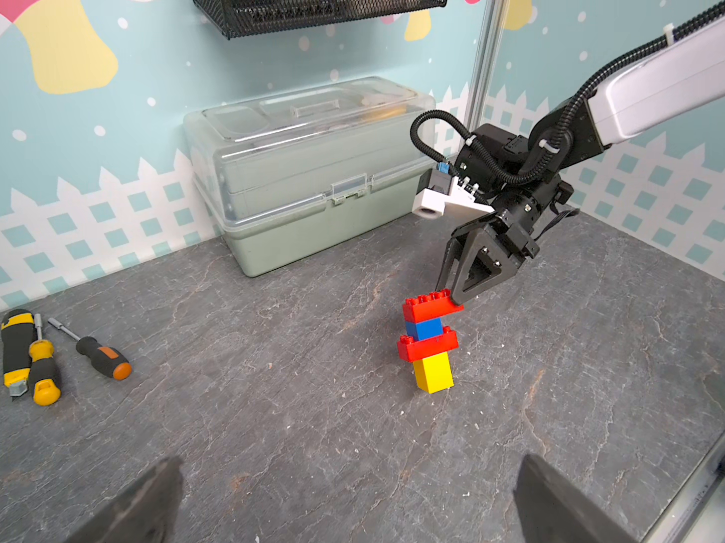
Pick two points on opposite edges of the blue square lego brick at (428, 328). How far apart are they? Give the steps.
Real size: about 4.0 cm
Edges: (406, 331), (442, 327)
Size in pixels = sqrt((442 - 406)^2 + (331 - 327)^2) = 36 px
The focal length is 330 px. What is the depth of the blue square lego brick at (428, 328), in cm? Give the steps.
Depth = focal length * real size / size in pixels = 330 * 4.0 / 36 = 36.7 cm
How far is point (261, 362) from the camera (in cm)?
46.9
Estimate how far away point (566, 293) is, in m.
0.536
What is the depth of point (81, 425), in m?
0.414
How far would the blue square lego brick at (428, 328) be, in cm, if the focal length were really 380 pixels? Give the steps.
Depth = focal length * real size / size in pixels = 380 * 4.0 / 36 = 42.2 cm
